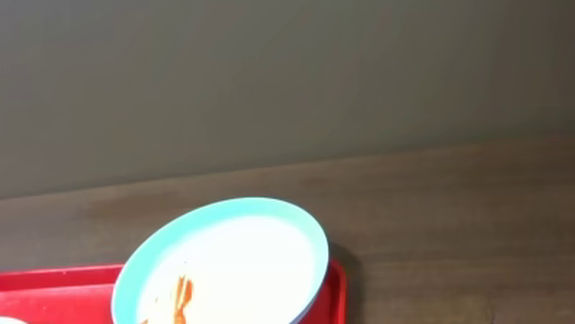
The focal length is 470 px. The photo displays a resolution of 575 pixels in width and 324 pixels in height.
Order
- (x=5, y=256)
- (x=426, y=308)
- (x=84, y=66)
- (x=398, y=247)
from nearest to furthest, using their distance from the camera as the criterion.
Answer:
(x=426, y=308)
(x=398, y=247)
(x=5, y=256)
(x=84, y=66)

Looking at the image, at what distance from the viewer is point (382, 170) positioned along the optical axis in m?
0.574

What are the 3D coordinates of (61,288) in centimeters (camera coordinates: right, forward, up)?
(-22.2, 46.1, -12.5)

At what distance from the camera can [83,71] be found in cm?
62.3

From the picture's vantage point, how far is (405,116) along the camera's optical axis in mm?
604

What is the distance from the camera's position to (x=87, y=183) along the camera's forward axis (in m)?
0.697

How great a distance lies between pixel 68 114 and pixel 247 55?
0.266 metres

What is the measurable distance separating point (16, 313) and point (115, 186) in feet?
0.882

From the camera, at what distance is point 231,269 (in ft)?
1.368

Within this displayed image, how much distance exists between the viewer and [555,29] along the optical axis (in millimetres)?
542

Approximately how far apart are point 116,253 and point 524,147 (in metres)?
0.487

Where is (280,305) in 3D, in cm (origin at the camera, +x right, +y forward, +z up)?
(-0.5, 36.5, -11.2)

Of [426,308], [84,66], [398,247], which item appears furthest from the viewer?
[84,66]

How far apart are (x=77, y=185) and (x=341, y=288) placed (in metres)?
0.490

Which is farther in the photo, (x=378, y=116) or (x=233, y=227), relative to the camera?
(x=378, y=116)

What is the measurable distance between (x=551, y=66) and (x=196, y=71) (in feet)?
1.422

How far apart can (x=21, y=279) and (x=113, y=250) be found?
0.092 meters

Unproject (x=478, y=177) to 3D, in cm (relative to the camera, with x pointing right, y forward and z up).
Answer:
(21.1, 51.6, -1.8)

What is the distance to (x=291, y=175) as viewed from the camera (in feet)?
2.011

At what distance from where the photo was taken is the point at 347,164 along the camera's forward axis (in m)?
0.609

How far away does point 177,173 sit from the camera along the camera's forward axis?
0.673 metres

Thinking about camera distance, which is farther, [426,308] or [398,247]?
[398,247]
